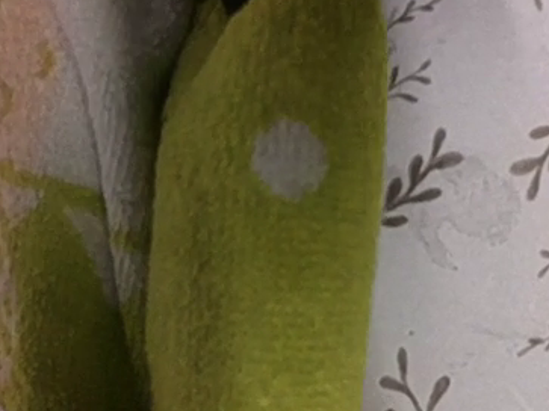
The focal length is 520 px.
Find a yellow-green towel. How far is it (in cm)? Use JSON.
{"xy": [266, 241], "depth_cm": 6.0}
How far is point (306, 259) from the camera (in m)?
0.060
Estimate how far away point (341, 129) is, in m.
0.062
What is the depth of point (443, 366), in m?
0.096
